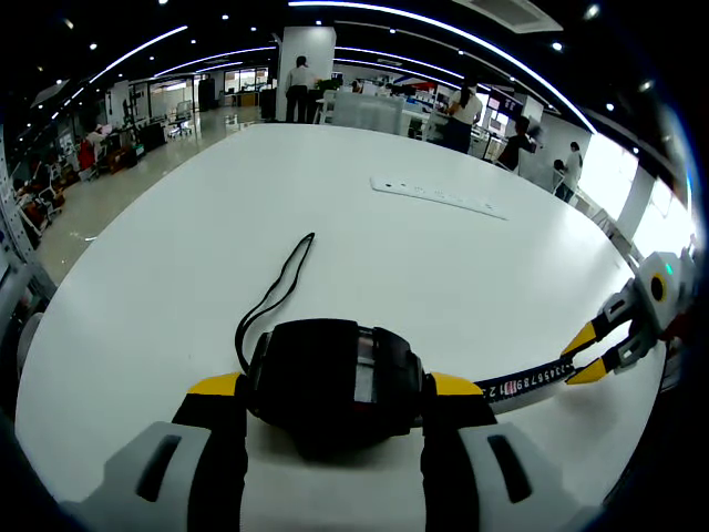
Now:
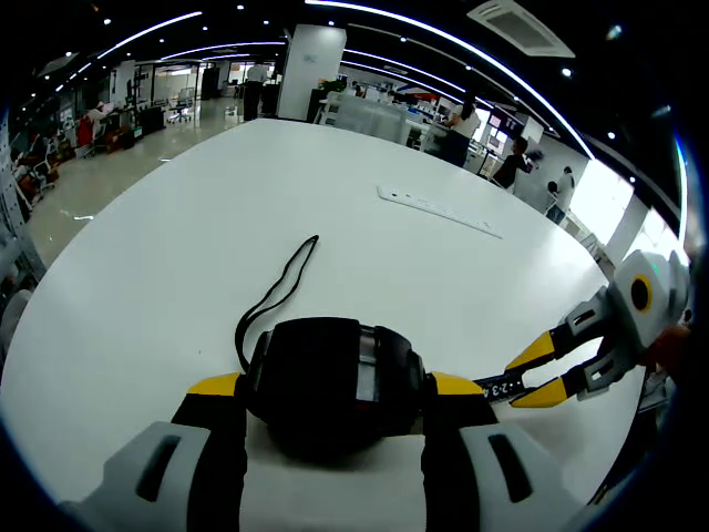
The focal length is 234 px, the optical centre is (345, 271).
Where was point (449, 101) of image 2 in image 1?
[447, 88]
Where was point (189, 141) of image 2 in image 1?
[191, 153]
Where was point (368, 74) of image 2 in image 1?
[363, 70]
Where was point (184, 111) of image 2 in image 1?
[184, 124]
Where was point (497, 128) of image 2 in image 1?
[497, 110]
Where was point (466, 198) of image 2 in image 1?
[471, 183]
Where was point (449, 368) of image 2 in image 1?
[456, 361]
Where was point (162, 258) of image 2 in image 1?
[163, 270]
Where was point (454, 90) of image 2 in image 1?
[451, 76]
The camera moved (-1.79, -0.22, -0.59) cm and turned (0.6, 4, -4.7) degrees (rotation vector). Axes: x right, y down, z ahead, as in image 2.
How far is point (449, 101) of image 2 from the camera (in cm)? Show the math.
In image 1: (447, 88)
Lens distortion: too large to triangulate
Depth ≈ 422.9 cm
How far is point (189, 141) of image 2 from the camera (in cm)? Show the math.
In image 1: (191, 153)
Lens distortion: too large to triangulate
Depth ≈ 247.1 cm
